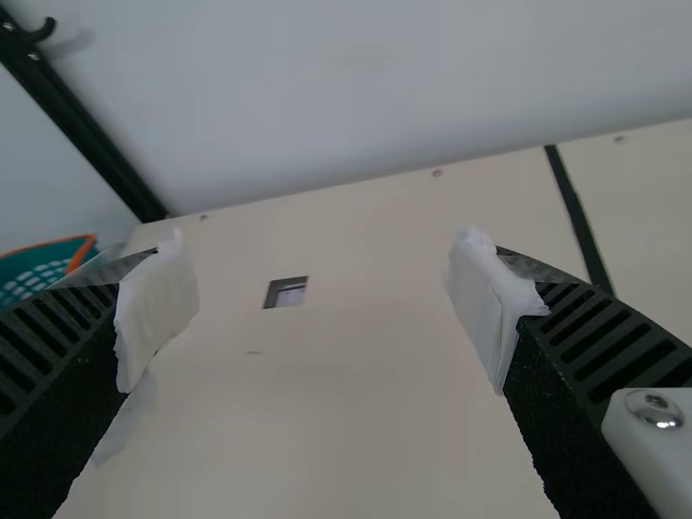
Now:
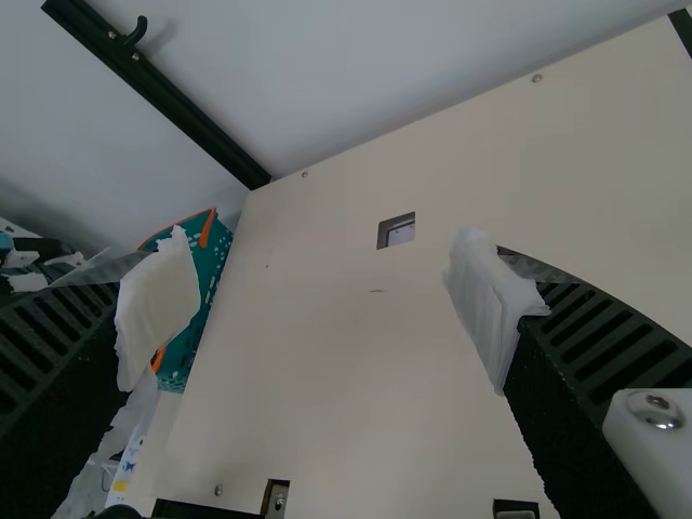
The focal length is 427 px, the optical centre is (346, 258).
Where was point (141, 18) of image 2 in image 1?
[49, 20]
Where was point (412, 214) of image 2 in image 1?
[305, 278]
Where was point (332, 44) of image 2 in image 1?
[254, 98]
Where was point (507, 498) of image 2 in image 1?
out of view
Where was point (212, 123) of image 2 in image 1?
[111, 146]
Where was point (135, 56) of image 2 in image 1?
[33, 56]
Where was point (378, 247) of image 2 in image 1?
[265, 306]
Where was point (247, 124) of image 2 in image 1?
[151, 155]
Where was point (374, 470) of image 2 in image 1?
out of view
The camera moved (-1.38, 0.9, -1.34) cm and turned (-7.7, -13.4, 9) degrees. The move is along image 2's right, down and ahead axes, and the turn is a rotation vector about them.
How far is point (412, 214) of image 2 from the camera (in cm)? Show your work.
Same point in image 1: (305, 278)
Lens distortion: small
Without the rotation = (305, 278) rotated by (7.7, 13.4, -9) degrees = (404, 219)
Parallax in x = 404 - 412 = -8 px, too small to triangulate
Depth ~ 61.4 cm
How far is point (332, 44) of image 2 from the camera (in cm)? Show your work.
Same point in image 1: (254, 98)
Lens distortion: small
Without the rotation = (254, 98) rotated by (7.7, 13.4, -9) degrees = (324, 44)
Parallax in x = 324 - 332 = -8 px, too small to triangulate
Depth ~ 68.2 cm
